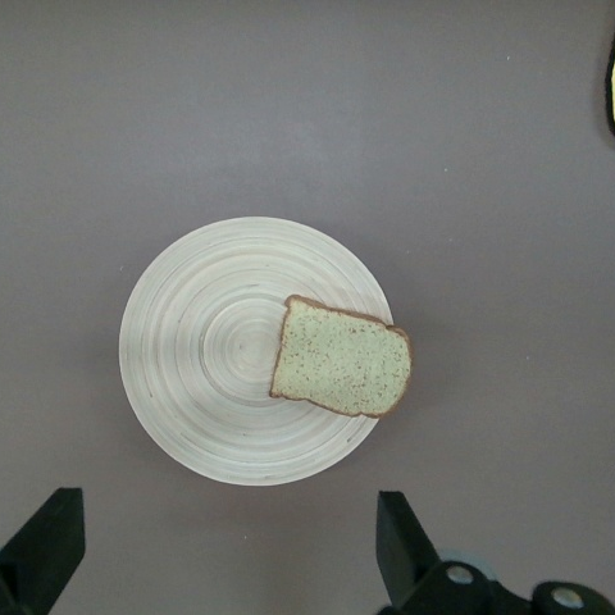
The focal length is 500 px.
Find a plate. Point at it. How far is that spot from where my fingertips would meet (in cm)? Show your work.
Where the fingertips would meet: pixel (232, 500), depth ≈ 16.4 cm
Plate: pixel (204, 310), depth ≈ 55.1 cm
Forward = object depth - fingertip depth = 55.1 - 16.4 = 38.7 cm
Right of the fingertips ≈ -5.6 cm
Down from the fingertips ≈ -6.5 cm
Total distance = √(forward² + right² + down²) = √(38.7² + (-5.6)² + (-6.5)²) = 39.6 cm
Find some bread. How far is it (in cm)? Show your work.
Location: (344, 361)
Edge pixels: (279, 344), (409, 377)
Apparent span = √((409 - 279)² + (377 - 344)²) = 134 px
Real span ≈ 14.0 cm
Depth = focal length × real span / apparent span = 500 × 14.0 / 134 = 52.2 cm
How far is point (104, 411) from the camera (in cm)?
58.5
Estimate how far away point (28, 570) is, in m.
0.12
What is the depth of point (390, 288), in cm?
55.7
